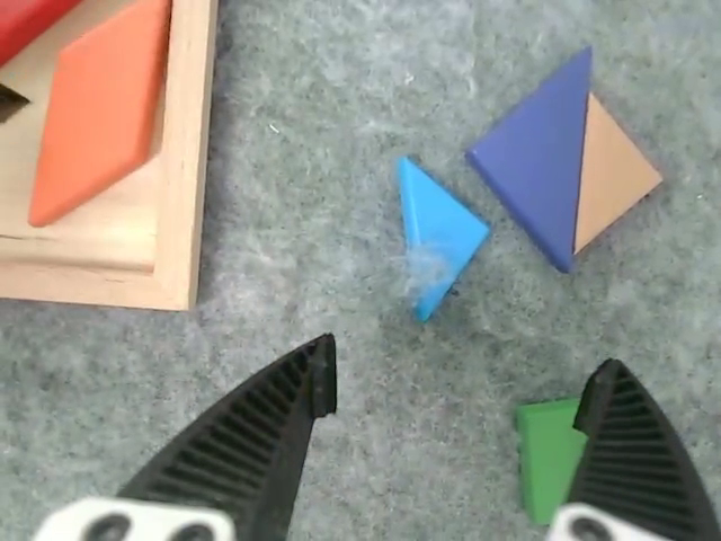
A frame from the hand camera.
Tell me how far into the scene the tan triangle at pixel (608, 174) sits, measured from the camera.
15.0 centimetres
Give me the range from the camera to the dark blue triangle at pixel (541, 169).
14.9 centimetres
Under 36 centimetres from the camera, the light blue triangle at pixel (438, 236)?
yep
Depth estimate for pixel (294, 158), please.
15.1 centimetres
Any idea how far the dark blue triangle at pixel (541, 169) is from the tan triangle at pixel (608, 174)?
2.0 centimetres
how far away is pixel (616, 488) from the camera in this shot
8.2 centimetres
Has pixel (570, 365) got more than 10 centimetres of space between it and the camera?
yep
